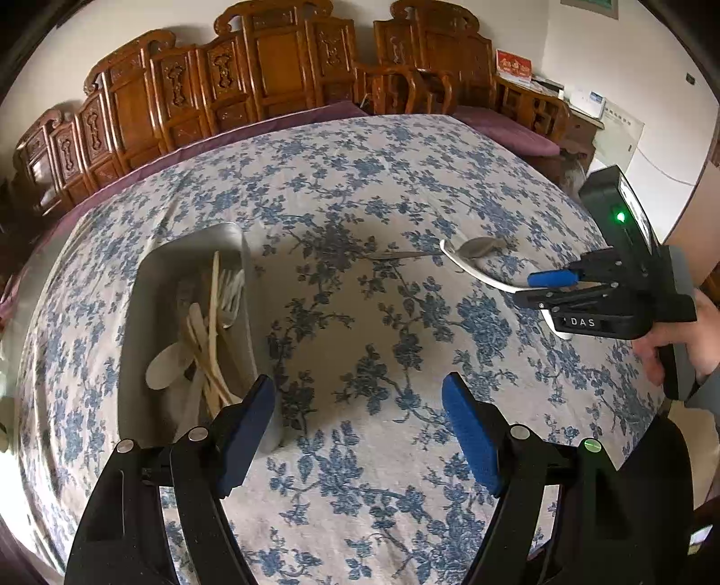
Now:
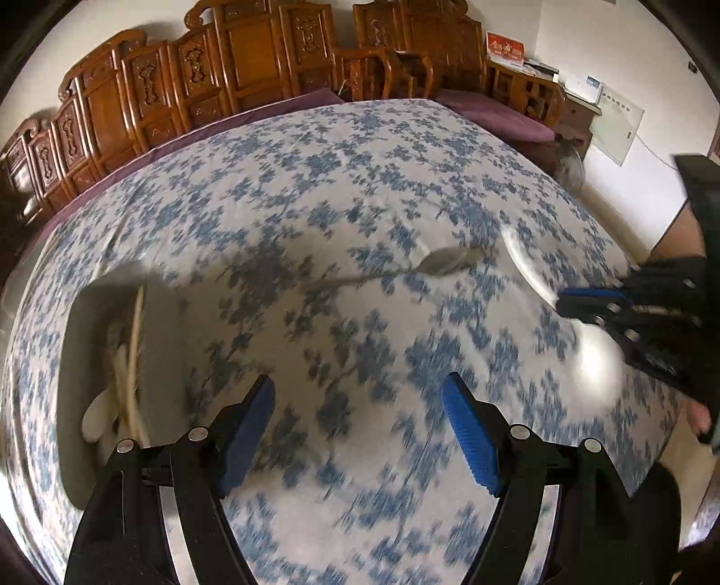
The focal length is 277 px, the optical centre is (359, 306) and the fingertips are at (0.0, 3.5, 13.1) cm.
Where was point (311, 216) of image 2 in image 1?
[367, 207]
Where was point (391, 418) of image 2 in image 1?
[451, 354]
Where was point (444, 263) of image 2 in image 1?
[478, 247]
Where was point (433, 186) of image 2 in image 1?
[462, 190]
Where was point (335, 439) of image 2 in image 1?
[409, 371]
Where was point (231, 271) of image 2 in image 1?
[303, 245]
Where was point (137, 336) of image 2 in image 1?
[217, 292]
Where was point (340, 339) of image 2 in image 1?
[406, 296]
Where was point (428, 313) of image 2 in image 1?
[470, 281]
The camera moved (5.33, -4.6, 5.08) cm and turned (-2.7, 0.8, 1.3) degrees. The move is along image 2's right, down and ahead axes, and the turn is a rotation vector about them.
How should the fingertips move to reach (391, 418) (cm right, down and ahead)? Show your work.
Same point in image 1: (451, 354)
Lens distortion: small
With the camera's turn undone = (451, 354) rotated by (2.7, -0.8, -1.3) degrees = (447, 338)
Parallax in y = 338 - 418 = -80 px
Pixels from centre = 338 - 306 = 32 px
Depth = (focal length * move down - pixels from centre * move ahead) / parallax = (277 * (-4.6) - 32 * 5.08) / (-80) = (-1274.2 - 162.56) / (-80) = -1436.76 / (-80) = 18.0 cm
Right of the camera: about 2.2 cm
Down from the camera: about 7.7 cm
From the fingertips = (right, down, depth) - fingertips = (2.2, 7.7, 18.0) - (0.0, 3.5, 13.1) = (2.2, 4.2, 4.9) cm
Is that point where the fingertips would close? no
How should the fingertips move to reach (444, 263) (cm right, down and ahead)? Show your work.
Same point in image 1: (478, 247)
Lens distortion: too large to triangulate
Depth: about 24.1 cm
Right of the camera: about 7.7 cm
Down from the camera: about -3.8 cm
From the fingertips = (right, down, depth) - fingertips = (7.7, -3.8, 24.1) - (0.0, 3.5, 13.1) = (7.7, -7.3, 11.0) cm
Is that point where the fingertips would close? no
